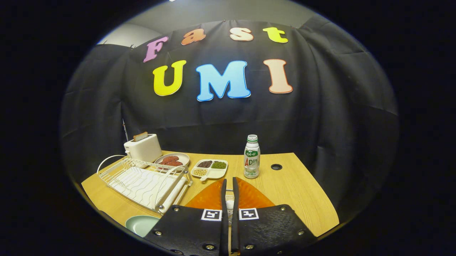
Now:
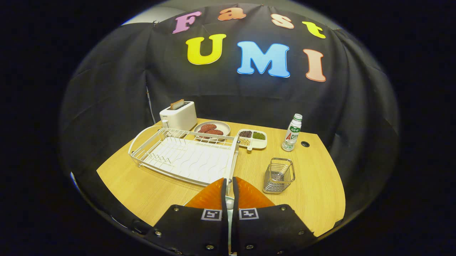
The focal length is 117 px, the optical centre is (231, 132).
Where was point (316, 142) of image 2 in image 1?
[291, 161]
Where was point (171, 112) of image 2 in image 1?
[132, 144]
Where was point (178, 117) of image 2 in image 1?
[138, 148]
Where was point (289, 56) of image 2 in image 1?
[248, 72]
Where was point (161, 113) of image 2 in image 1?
[125, 144]
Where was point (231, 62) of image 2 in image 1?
[192, 90]
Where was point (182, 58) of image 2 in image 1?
[150, 89]
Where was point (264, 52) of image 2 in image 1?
[221, 74]
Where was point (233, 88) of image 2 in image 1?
[194, 116]
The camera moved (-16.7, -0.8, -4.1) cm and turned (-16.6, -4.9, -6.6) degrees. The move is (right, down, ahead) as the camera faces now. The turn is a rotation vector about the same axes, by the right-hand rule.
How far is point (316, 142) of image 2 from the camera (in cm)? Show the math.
Match in image 1: (291, 161)
Lens distortion: too large to triangulate
Depth ≈ 57.4 cm
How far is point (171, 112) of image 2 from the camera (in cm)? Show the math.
Match in image 1: (132, 144)
Lens distortion: too large to triangulate
Depth ≈ 50.8 cm
